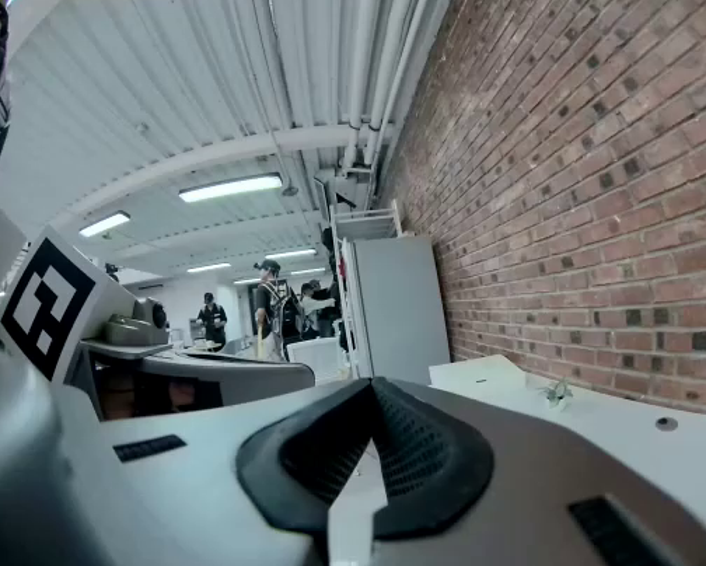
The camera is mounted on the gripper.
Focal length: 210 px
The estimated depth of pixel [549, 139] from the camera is 16.1 inches.
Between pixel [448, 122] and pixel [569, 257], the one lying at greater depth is pixel [448, 122].
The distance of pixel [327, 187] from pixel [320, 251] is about 49.9 inches.
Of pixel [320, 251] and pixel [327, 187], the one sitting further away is pixel [320, 251].
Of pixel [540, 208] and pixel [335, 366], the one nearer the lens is pixel [540, 208].
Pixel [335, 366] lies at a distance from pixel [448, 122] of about 73.5 inches.
